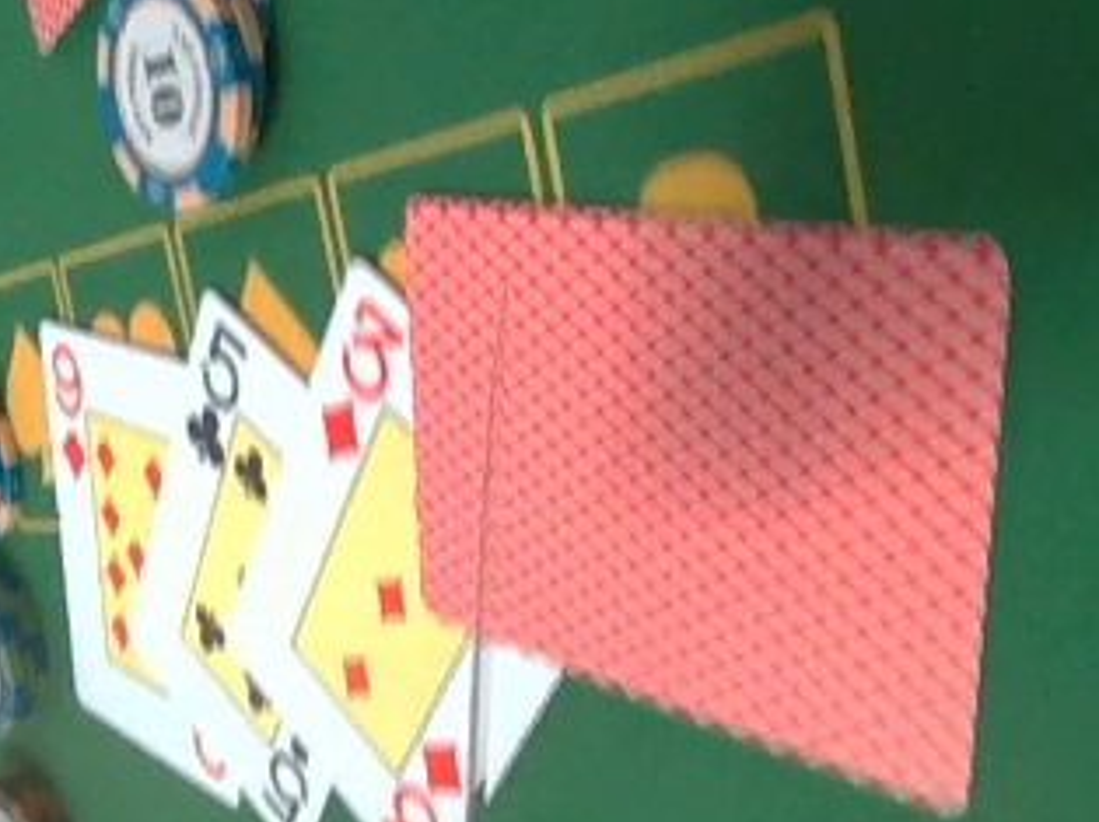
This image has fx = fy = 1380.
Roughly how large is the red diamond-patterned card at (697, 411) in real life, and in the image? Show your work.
Physical size ≈ 6.3 cm
Edge pixels: (677, 711), (711, 219)
Size in pixels = √((711 - 677)² + (711 - 219)²) = 493 px
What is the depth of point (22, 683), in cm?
31.5
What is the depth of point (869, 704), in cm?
15.6
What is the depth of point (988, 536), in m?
0.141
